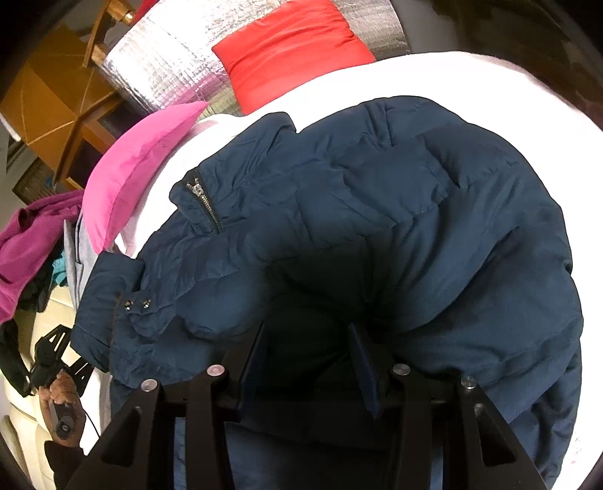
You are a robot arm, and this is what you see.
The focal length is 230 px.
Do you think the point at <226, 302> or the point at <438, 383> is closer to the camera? The point at <438, 383>
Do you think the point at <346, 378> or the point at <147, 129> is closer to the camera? The point at <346, 378>
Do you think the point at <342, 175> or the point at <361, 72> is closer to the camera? The point at <342, 175>
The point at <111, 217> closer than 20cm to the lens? Nope
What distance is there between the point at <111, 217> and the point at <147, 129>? About 20.6cm
